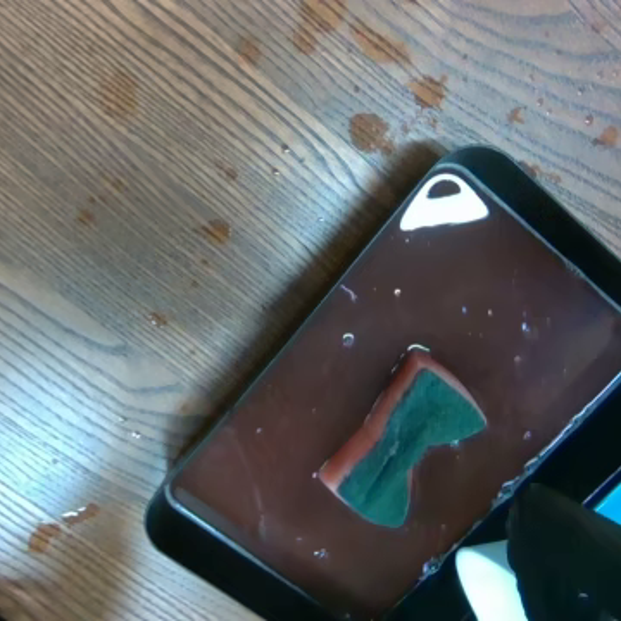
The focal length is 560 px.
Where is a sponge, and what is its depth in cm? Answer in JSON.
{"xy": [423, 414], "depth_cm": 30.5}
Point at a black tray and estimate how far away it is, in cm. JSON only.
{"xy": [592, 459], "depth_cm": 31.4}
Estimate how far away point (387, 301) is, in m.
0.314
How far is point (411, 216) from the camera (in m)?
0.302
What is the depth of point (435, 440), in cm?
30.9
